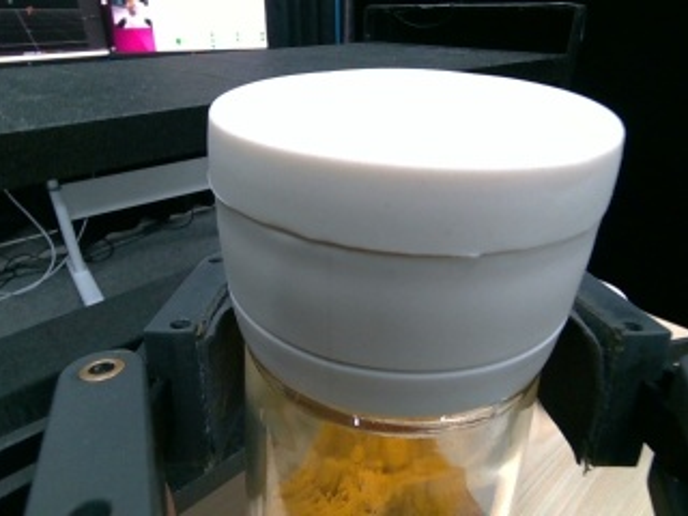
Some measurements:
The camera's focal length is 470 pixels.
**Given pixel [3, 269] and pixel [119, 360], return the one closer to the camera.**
pixel [119, 360]

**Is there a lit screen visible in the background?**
Yes, a lit screen is visible in the background.

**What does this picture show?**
A robotic gripper's dark jaws are around a clear container with a white lid and yellow-orange contents, with a dark desk and a lit screen in the background.

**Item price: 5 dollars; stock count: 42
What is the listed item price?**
The listed item price is 5 dollars.

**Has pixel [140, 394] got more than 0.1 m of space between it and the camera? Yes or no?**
no

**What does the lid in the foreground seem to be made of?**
It seems to be made of plastic.

